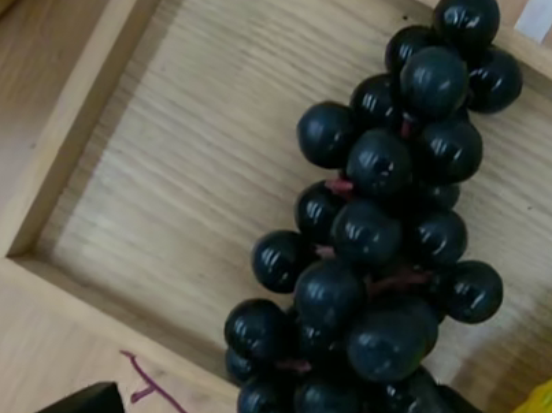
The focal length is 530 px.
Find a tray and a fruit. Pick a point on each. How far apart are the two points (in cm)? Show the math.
Tray: at (169, 163), depth ≈ 19.5 cm
Fruit: at (326, 126), depth ≈ 16.1 cm
Gap in the image plane ≈ 5.8 cm
Depth gap = 19.5 − 16.1 = 3.4 cm
Straight-line distance = √(gap in the image plane² + depth gap²) = √(5.8² + 3.4²) = 6.7 cm
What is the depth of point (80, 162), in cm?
19.5
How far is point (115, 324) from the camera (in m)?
0.185
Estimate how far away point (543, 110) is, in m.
0.191
